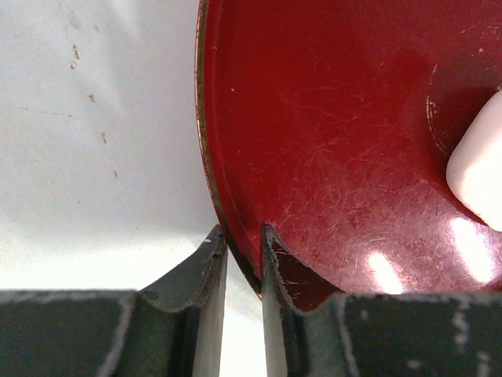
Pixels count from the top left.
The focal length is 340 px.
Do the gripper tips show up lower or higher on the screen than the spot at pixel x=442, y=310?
higher
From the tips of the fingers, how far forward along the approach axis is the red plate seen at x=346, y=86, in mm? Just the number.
49
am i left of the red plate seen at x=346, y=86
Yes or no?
yes
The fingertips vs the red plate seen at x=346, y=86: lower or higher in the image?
lower
